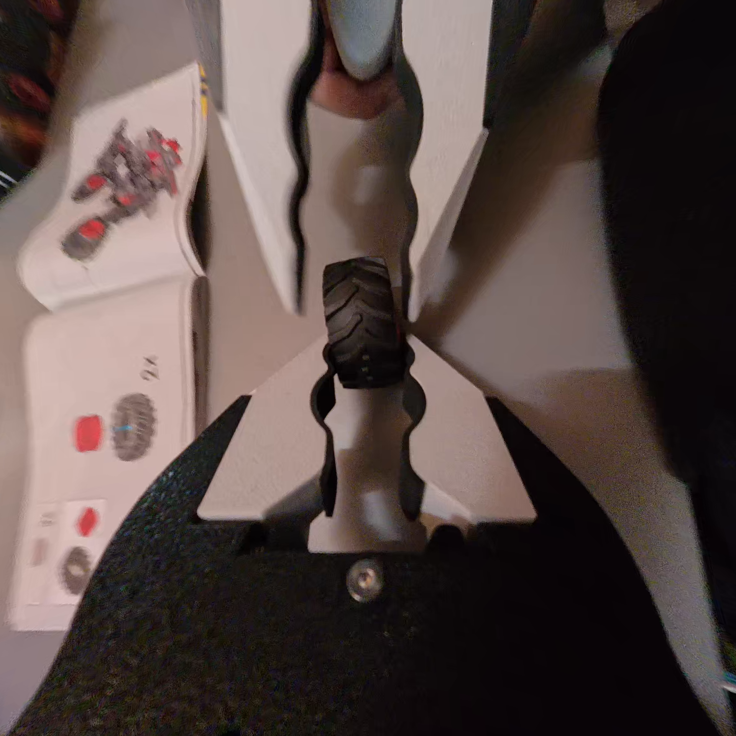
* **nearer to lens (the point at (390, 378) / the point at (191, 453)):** The point at (191, 453)
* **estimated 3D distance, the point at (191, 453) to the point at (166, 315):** 0.15m
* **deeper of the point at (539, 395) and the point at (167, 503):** The point at (539, 395)
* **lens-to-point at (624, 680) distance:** 0.04m
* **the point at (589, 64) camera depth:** 0.17m
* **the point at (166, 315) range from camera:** 0.19m
